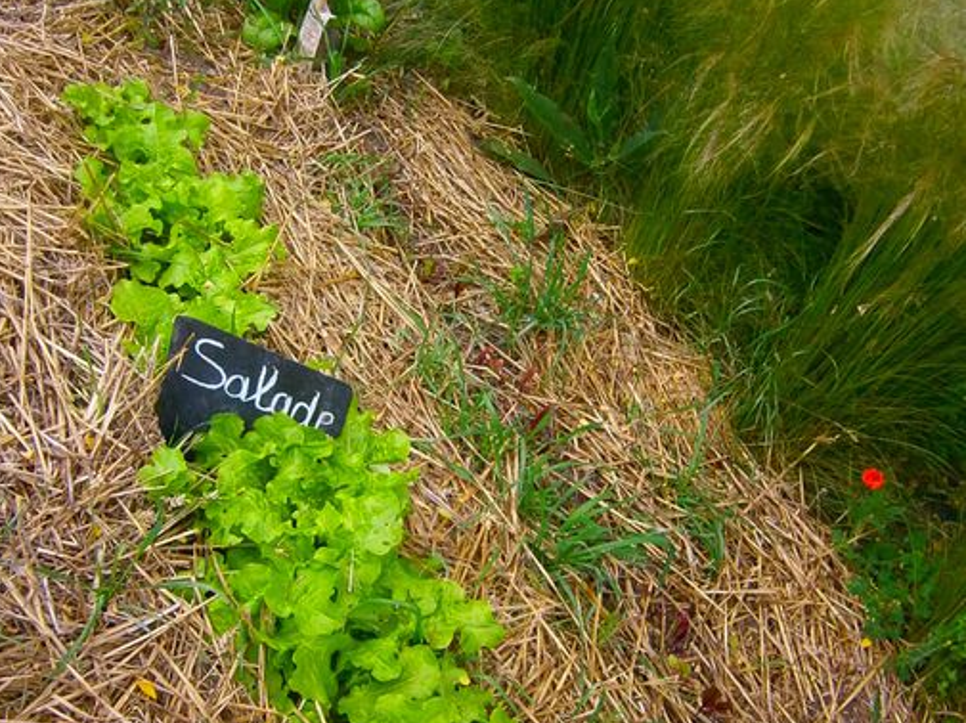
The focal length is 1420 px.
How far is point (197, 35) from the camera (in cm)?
190.6
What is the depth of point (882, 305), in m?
1.78
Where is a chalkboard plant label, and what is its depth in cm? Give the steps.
Position in the image: (241, 383)
Edges: (167, 372), (351, 400)
Span in the image = √((351 − 167)² + (400 − 372)²) = 186 px
Physical span ≈ 19.7 cm
Distance from the camera = focal length × physical span ÷ span in the image = 1420 × 19.7 ÷ 186 = 150.4 cm
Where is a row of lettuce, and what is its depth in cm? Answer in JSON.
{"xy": [356, 618], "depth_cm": 138.7}
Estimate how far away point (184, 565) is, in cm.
142.2
